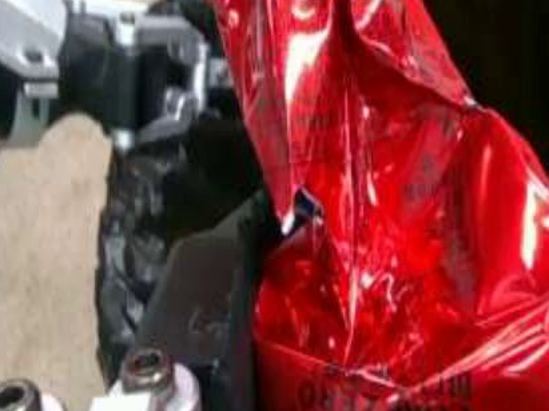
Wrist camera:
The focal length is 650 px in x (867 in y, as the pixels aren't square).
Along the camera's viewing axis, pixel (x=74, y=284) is 29.6 in out.
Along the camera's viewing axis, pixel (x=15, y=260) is 31.0 in out.
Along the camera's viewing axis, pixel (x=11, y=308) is 29.8 in out.
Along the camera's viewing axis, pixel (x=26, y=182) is 33.0 in out.
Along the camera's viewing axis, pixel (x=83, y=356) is 27.8 in out.
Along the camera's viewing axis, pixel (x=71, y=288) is 29.6 in out.
